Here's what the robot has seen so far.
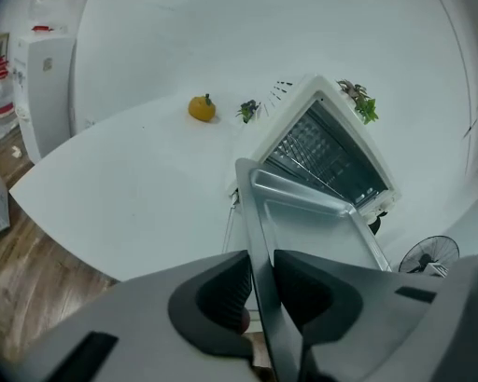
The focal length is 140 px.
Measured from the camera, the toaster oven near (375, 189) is 27.3 cm away.
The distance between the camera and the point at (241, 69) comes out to 42.0 cm.
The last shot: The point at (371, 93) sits 37.2 cm from the camera.
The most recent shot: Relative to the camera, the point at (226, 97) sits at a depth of 49.6 cm.
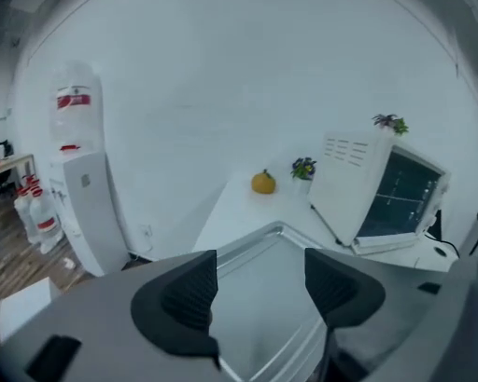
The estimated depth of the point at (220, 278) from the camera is 22.0 cm.
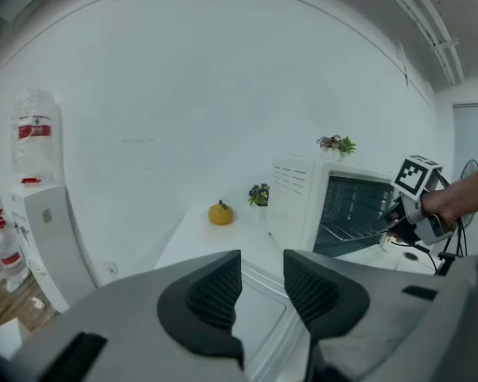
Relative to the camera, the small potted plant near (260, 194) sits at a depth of 59.3 cm.
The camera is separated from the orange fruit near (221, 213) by 54.0 cm.
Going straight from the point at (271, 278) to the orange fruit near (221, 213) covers 31.1 cm.
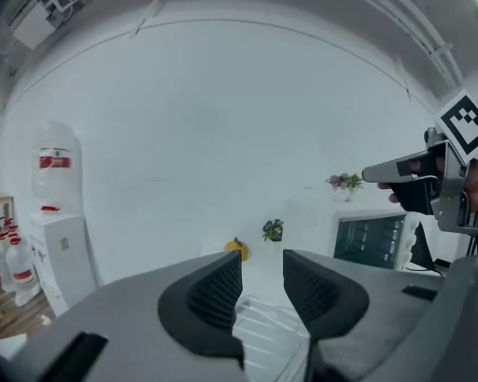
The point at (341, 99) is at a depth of 64.1 cm.
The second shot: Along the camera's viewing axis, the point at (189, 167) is 65.4 cm out.
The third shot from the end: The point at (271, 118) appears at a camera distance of 53.3 cm.
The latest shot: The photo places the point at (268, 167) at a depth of 64.3 cm.
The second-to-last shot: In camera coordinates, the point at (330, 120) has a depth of 61.5 cm.
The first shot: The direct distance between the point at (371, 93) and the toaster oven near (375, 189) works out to 49.9 cm.
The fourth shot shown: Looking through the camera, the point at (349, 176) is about 34.6 cm away.
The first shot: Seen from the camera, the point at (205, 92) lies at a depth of 49.2 cm.
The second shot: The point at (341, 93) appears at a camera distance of 44.5 cm.
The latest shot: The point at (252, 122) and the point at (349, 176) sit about 49.3 cm from each other.
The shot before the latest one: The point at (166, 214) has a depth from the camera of 63.2 cm.
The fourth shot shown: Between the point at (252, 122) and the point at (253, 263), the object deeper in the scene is the point at (252, 122).
